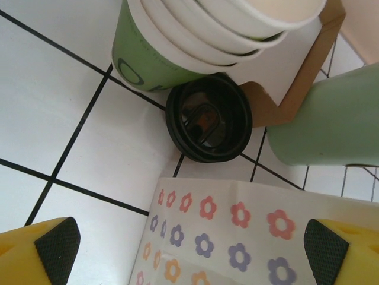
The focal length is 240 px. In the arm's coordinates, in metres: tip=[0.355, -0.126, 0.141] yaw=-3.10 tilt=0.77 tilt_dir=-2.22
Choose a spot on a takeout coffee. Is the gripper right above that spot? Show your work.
Takeout coffee: at (208, 117)
Spot straight below the gripper: (112, 196)
Gap right in the image ≈ 0.088 m
Gap up in the image ≈ 0.076 m
Image right, in the arm's axes = (cos(yaw), sin(yaw)) = (cos(-3.10), sin(-3.10)) = (-0.999, -0.042)
Image up, in the arm's axes = (-sin(yaw), cos(yaw)) = (0.042, -0.999)
Move = gap right * image right + gap up * image up = 0.088 * (-0.999, -0.042) + 0.076 * (0.042, -0.999) = (-0.085, -0.080) m
Goal = tip + move = (0.355, -0.126) + (-0.085, -0.080) = (0.270, -0.206) m
Length of the move = sqrt((-0.085)^2 + (-0.080)^2) = 0.117 m
Lined up (within 0.02 m)? 0.117 >= 0.02, so no
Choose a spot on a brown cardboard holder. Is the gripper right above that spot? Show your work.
Brown cardboard holder: at (308, 71)
Spot straight below the gripper: (112, 196)
Gap right in the image ≈ 0.223 m
Gap up in the image ≈ 0.146 m
Image right, in the arm's axes = (cos(yaw), sin(yaw)) = (cos(-3.10), sin(-3.10)) = (-0.999, -0.042)
Image up, in the arm's axes = (-sin(yaw), cos(yaw)) = (0.042, -0.999)
Move = gap right * image right + gap up * image up = 0.223 * (-0.999, -0.042) + 0.146 * (0.042, -0.999) = (-0.217, -0.155) m
Goal = tip + move = (0.355, -0.126) + (-0.217, -0.155) = (0.138, -0.281) m
Length of the move = sqrt((-0.217)^2 + (-0.155)^2) = 0.267 m
Lined up (within 0.02 m)? 0.267 >= 0.02, so no
